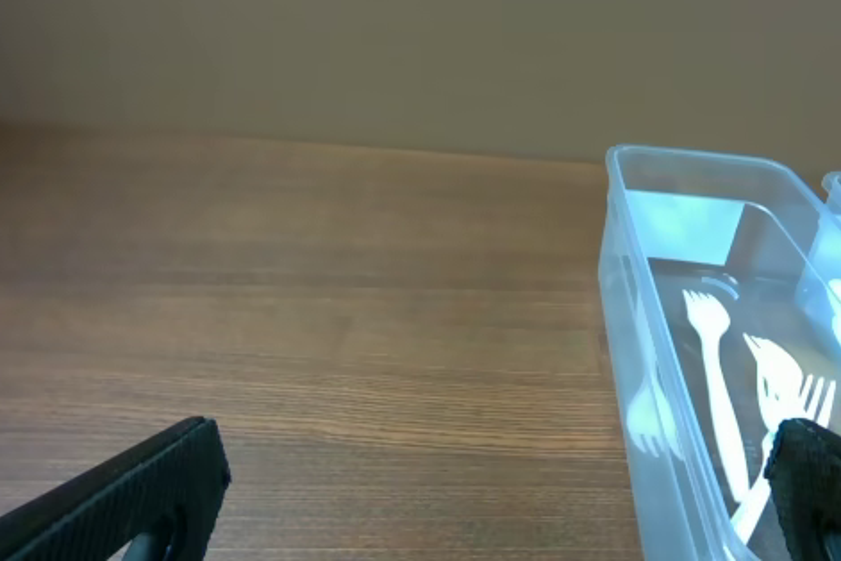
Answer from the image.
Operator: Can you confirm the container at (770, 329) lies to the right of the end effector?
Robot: Yep
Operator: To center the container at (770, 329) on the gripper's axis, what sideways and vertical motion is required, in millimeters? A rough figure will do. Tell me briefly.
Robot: Shift 187 millimeters to the right and 162 millimeters down.
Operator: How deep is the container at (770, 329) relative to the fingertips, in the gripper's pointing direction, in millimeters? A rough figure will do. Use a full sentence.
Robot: The axial distance from the jaws to the container at (770, 329) is 266 millimeters.
